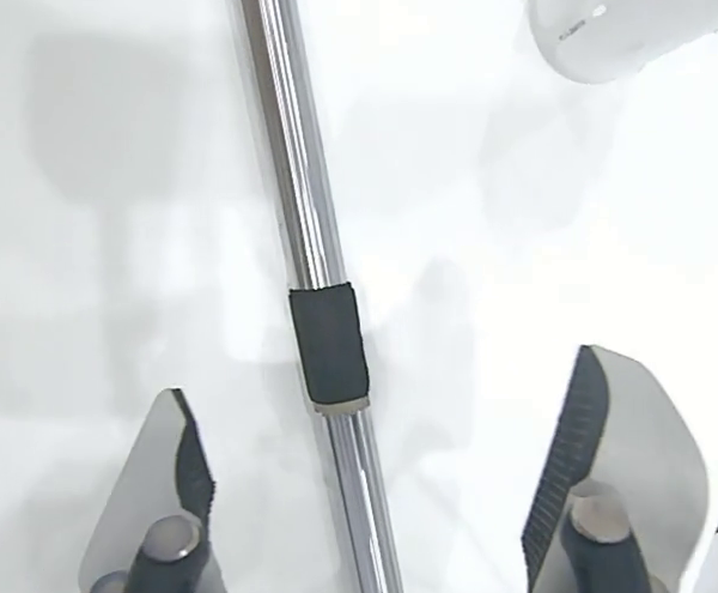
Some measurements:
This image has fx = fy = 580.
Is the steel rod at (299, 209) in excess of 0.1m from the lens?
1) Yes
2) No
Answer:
1
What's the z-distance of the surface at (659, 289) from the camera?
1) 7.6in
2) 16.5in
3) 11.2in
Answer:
1
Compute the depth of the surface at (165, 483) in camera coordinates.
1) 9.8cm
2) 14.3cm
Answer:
1
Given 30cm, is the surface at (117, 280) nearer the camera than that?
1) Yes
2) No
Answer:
1
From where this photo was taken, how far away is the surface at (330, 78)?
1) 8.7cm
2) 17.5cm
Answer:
2
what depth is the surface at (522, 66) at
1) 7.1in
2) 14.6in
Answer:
1
